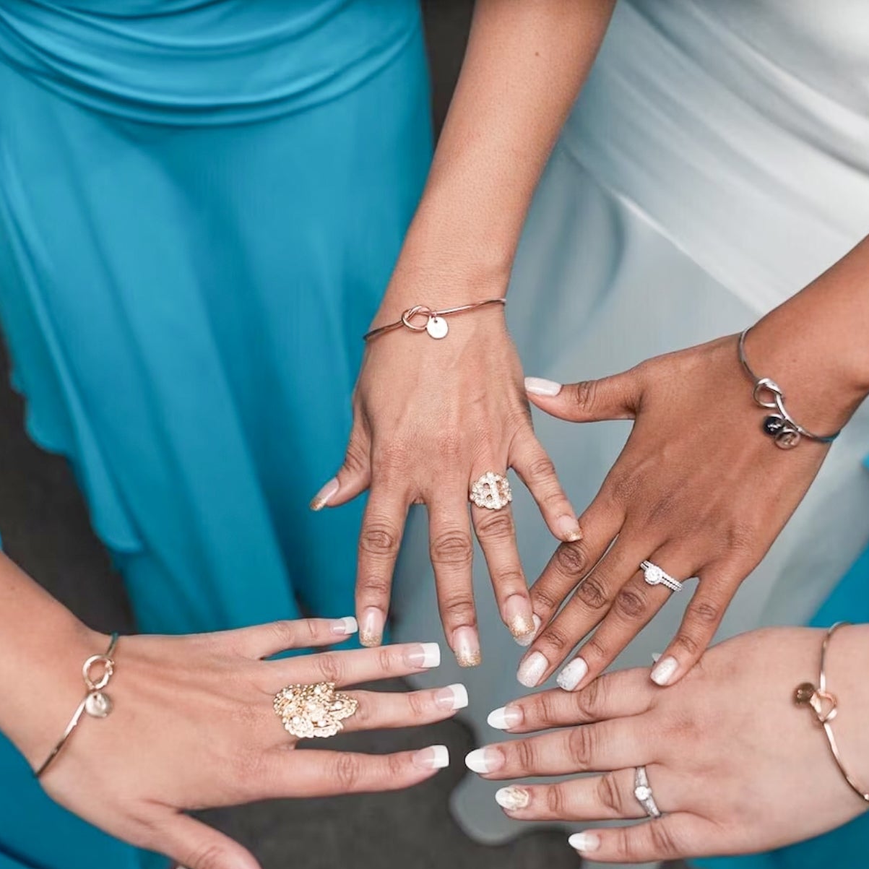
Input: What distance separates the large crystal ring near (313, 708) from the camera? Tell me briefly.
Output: 24.4 inches, roughly.
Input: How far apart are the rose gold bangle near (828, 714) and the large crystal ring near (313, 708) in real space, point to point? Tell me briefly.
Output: Best guess: 9.0 inches.
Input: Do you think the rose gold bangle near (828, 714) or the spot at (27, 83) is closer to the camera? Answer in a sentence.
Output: I'd say the rose gold bangle near (828, 714).
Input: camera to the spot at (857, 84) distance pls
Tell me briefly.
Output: Roughly 23.9 inches from the viewpoint.
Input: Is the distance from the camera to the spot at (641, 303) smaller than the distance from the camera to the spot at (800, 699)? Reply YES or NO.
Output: NO
